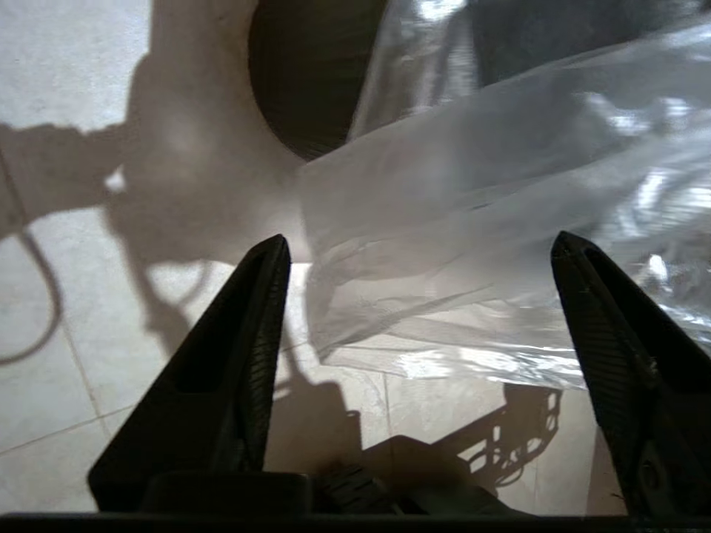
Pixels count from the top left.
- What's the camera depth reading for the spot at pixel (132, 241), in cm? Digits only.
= 42.4
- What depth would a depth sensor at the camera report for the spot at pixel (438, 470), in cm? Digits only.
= 72.1
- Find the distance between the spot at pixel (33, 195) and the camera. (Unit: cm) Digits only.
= 38.1
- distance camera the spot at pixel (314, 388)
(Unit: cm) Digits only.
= 56.4
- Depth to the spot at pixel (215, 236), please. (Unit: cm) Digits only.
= 46.0
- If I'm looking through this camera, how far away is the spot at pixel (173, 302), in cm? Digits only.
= 45.6
